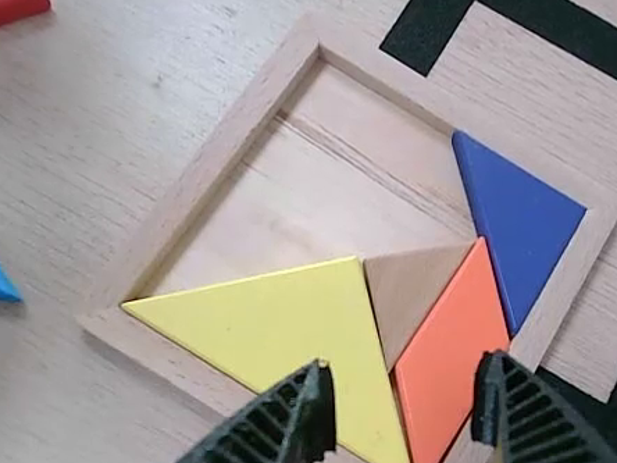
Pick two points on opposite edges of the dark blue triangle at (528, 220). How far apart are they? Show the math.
True size ≈ 3.4 cm
Endpoints: (479, 236), (578, 204)
Apparent size = sqrt((578 - 479)^2 + (236 - 204)^2) = 104 px
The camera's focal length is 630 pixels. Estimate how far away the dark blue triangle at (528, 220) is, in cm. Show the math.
Depth = focal length * true size / apparent size = 630 * 3.4 / 104 = 20.6 cm
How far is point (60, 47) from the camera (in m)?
0.20
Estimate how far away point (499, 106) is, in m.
0.21
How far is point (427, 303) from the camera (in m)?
0.19
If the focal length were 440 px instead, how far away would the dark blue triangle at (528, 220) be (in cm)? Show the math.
Depth = focal length * true size / apparent size = 440 * 3.4 / 104 = 14.4 cm
